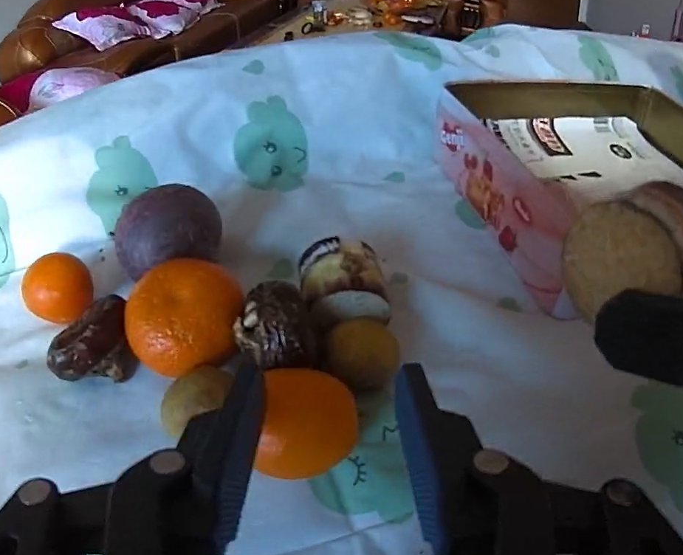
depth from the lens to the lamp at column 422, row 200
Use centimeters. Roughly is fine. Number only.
Not in view
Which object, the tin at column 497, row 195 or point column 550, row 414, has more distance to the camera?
tin at column 497, row 195
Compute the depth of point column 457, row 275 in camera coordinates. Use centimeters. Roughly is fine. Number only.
20
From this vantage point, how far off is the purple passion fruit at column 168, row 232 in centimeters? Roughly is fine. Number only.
18
